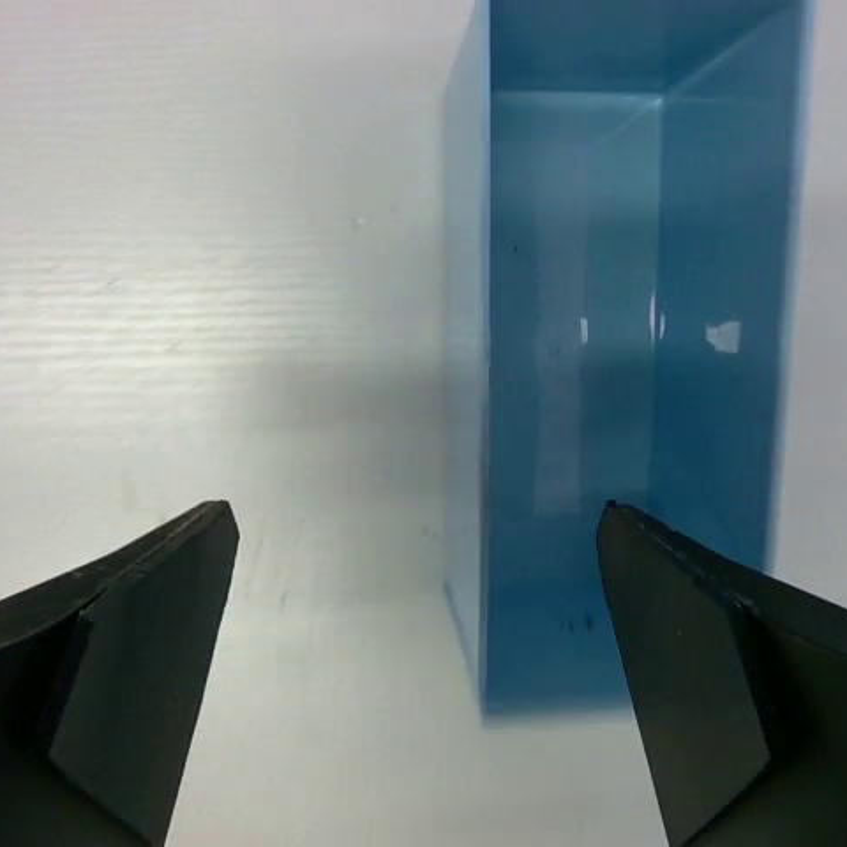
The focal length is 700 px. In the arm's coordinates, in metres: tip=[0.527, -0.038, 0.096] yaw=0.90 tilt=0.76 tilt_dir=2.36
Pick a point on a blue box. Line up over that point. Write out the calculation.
Blue box: at (623, 131)
Spot straight below the gripper: (388, 452)
Error right in the image: about 0.080 m
Error up in the image: about 0.108 m
Image right, in the arm's axes = (cos(yaw), sin(yaw)) = (cos(0.90), sin(0.90)) = (0.622, 0.783)
Image up, in the arm's axes = (-sin(yaw), cos(yaw)) = (-0.783, 0.622)
Move = error right * image right + error up * image up = 0.080 * (0.622, 0.783) + 0.108 * (-0.783, 0.622) = (-0.035, 0.130) m
Target = tip + move = (0.527, -0.038) + (-0.035, 0.130) = (0.492, 0.092) m
Length of the move = sqrt((-0.035)^2 + 0.130^2) = 0.135 m
Lined up before moving (within 0.02 m)? 0.135 >= 0.02, so no
